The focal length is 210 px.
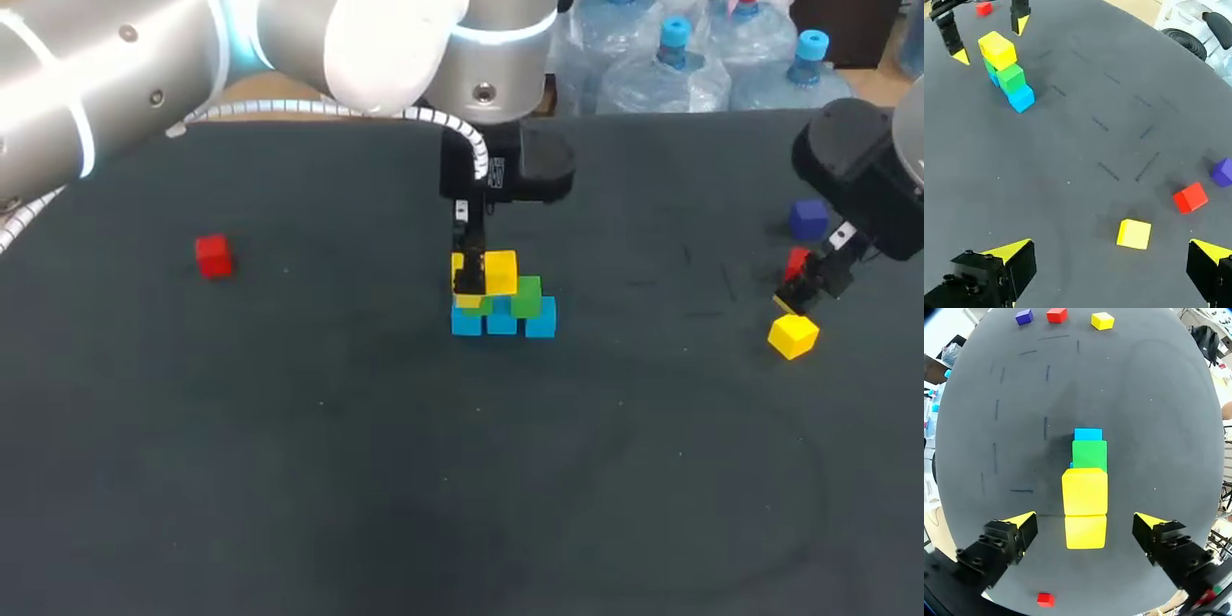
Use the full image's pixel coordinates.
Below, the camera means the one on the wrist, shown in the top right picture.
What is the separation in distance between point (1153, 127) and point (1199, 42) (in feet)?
3.511

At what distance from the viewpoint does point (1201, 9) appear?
107.2cm

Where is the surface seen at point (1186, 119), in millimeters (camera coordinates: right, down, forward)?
(175, -59, 314)

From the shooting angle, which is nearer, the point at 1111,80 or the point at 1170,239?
the point at 1170,239

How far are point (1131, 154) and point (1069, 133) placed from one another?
9.2 centimetres

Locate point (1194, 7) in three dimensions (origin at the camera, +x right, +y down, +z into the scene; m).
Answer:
(0.772, -1.109, 1.106)

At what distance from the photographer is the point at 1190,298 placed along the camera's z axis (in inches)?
8.20

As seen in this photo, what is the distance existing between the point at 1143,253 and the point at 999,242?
0.183 m

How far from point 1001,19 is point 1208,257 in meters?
0.570

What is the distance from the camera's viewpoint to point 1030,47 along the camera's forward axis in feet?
1.222

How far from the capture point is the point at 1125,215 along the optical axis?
25.6cm

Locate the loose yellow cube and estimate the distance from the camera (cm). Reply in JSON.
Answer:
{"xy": [1134, 233], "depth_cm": 21.7}

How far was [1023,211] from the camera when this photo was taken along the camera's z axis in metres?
0.257

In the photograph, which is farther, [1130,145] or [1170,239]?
[1130,145]

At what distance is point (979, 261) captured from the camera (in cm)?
6.9

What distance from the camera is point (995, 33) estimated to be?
0.867 feet

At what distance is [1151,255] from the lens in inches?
9.27
